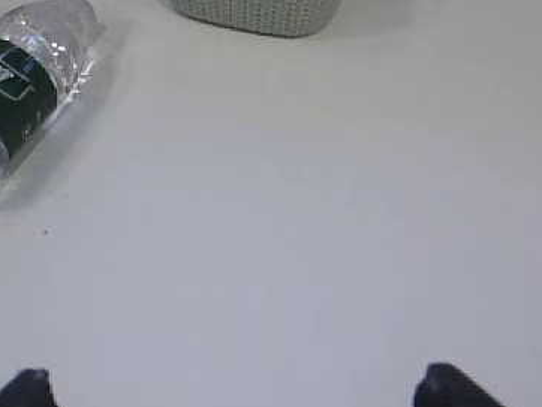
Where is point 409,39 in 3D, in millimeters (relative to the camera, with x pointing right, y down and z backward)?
(101, -120, -549)

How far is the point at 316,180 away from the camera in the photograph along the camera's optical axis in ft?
1.474

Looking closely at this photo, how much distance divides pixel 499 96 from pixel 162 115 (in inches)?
9.04

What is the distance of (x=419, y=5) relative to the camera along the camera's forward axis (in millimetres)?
578

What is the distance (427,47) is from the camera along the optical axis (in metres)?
0.544

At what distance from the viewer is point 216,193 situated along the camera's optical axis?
0.435 m

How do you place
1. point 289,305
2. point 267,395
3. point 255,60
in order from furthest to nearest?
point 255,60 → point 289,305 → point 267,395

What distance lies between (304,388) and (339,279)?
69 mm

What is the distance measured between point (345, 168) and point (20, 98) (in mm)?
196

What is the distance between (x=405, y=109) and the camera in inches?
19.61

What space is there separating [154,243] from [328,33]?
0.746ft

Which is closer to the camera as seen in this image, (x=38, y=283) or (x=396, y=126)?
(x=38, y=283)

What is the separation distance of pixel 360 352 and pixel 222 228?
10.5cm

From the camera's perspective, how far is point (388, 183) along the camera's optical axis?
453mm

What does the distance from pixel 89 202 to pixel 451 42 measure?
0.294 metres

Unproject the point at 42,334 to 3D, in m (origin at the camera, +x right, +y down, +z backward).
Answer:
(-0.115, 0.066, -0.363)

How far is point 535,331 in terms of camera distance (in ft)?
1.288

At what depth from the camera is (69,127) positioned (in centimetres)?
45.9

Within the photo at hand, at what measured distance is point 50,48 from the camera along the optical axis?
1.433 ft

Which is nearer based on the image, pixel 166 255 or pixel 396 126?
pixel 166 255

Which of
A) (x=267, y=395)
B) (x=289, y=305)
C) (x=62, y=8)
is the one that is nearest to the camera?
(x=267, y=395)

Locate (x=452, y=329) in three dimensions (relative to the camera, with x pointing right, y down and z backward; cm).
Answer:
(9.5, 6.7, -38.8)

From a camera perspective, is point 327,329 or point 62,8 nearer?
point 327,329
